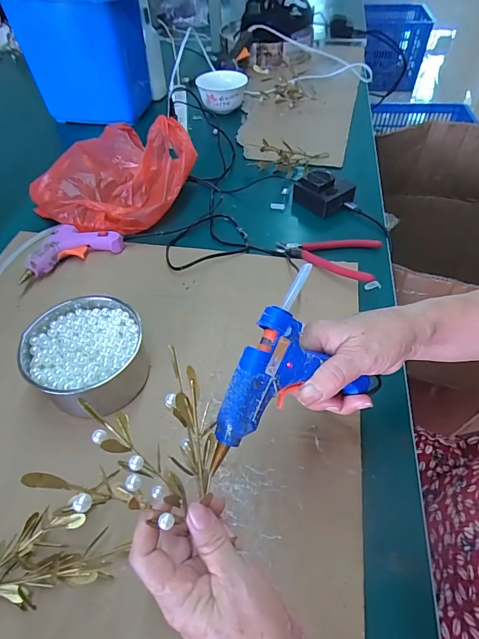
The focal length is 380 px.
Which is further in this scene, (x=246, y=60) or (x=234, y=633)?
(x=246, y=60)

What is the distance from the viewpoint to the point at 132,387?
421mm

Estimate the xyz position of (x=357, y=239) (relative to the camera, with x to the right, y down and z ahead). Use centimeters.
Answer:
(18.0, -12.2, 58.1)

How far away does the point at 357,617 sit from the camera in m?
0.290

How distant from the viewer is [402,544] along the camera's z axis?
1.103 feet

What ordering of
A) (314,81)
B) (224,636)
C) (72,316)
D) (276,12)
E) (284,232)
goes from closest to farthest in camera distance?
(224,636), (72,316), (284,232), (314,81), (276,12)

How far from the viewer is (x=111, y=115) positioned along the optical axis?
957mm

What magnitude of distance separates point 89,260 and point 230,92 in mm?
547

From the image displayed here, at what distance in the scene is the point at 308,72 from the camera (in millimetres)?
1040

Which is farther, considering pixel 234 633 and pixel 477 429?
pixel 477 429

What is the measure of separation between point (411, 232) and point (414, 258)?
0.229 ft

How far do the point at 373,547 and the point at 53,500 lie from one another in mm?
286

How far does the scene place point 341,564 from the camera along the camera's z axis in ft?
1.021

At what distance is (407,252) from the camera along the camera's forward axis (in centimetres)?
103.7

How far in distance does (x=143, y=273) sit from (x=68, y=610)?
1.234ft

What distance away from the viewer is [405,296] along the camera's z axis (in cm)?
58.2

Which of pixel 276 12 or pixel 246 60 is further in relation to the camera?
pixel 276 12

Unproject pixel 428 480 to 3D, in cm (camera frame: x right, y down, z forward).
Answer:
(21.8, 18.7, 44.3)

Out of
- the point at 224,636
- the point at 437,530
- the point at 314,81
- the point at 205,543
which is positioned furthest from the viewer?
the point at 314,81

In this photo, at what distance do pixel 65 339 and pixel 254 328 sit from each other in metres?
0.214

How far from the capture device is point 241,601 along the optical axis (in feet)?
0.745

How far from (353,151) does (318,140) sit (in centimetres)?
9.4

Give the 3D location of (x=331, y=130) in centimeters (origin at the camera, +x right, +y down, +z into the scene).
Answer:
(22.1, -45.2, 91.6)
